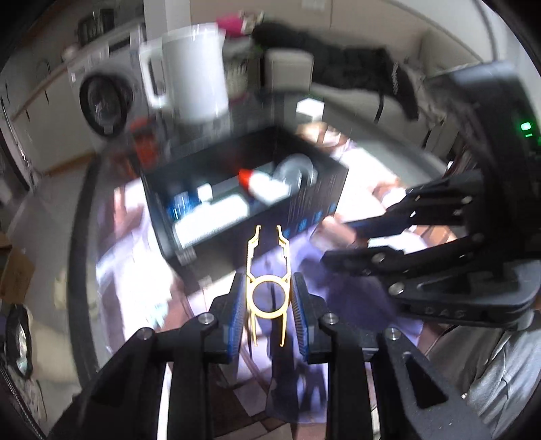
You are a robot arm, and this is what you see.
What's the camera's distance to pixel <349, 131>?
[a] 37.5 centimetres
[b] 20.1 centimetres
a
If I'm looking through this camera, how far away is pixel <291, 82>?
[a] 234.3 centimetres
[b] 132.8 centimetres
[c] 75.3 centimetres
c
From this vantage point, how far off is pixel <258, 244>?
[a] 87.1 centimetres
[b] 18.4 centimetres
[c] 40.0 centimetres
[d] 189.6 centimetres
b
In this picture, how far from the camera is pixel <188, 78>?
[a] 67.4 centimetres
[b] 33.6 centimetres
b
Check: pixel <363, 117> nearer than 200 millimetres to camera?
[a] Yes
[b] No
b
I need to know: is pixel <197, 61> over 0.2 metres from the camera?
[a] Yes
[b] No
a
